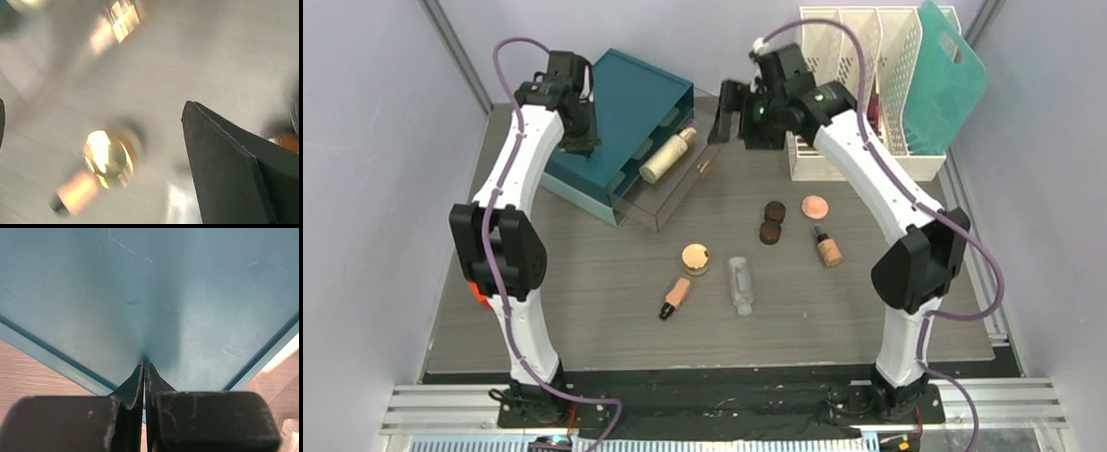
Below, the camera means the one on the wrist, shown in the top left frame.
Question: I need the distance between the fingertips and the peach compact at <110, 158>.
Answer: 24 cm

